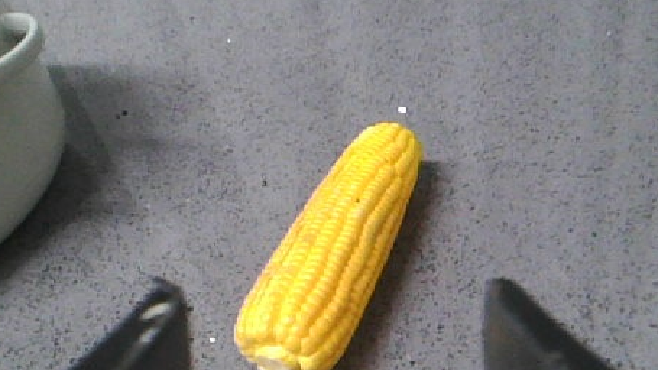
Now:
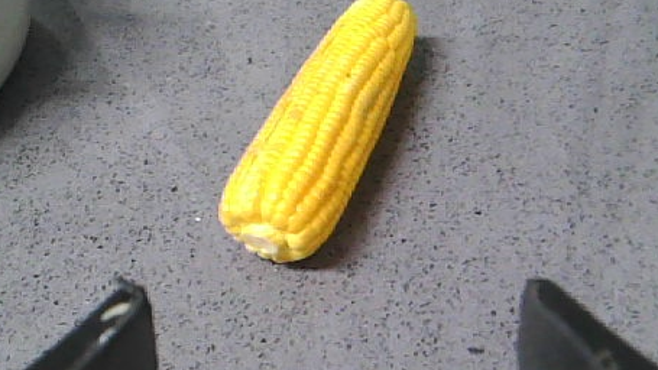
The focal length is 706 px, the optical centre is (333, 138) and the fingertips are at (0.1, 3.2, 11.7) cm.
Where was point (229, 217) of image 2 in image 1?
[243, 339]
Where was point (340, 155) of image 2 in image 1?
[351, 277]
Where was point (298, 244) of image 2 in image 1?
[310, 367]
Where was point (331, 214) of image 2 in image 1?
[342, 336]
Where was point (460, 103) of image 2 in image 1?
[465, 226]
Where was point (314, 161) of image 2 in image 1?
[326, 283]
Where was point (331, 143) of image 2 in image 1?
[342, 266]
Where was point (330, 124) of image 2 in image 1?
[341, 248]
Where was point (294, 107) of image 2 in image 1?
[307, 231]
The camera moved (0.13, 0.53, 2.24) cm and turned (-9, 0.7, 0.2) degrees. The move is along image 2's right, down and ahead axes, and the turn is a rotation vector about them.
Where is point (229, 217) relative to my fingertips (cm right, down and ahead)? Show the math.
In image 1: (243, 339)
Lens distortion: small
Without the rotation = (243, 339) rotated by (9, -0.7, -0.2) degrees = (238, 224)
Parallax in x = 238 - 229 = 9 px, too small to triangulate
Estimated depth: about 29.4 cm
Right of the camera = (x - centre x) * depth / focal length = (229 - 333) * 29.4 / 706 = -4.3 cm
Down from the camera = (y - centre y) * depth / focal length = (217 - 138) * 29.4 / 706 = 3.3 cm
Offset = (right, down, depth) - fingertips = (-4.3, 3.3, 29.4) - (0.1, 3.2, 11.7) = (-4.4, 0.1, 17.7) cm
Between the fingers? no
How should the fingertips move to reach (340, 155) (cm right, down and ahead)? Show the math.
In image 1: (351, 277)
Lens distortion: small
Without the rotation = (351, 277) rotated by (9, -0.7, -0.2) degrees = (342, 164)
Parallax in y = 164 - 155 = 9 px, too small to triangulate
Estimated depth: about 30.4 cm
Right of the camera = (x - centre x) * depth / focal length = (340 - 333) * 30.4 / 706 = 0.3 cm
Down from the camera = (y - centre y) * depth / focal length = (155 - 138) * 30.4 / 706 = 0.7 cm
Offset = (right, down, depth) - fingertips = (0.3, 0.7, 30.4) - (0.1, 3.2, 11.7) = (0.2, -2.5, 18.7) cm
Between the fingers? no
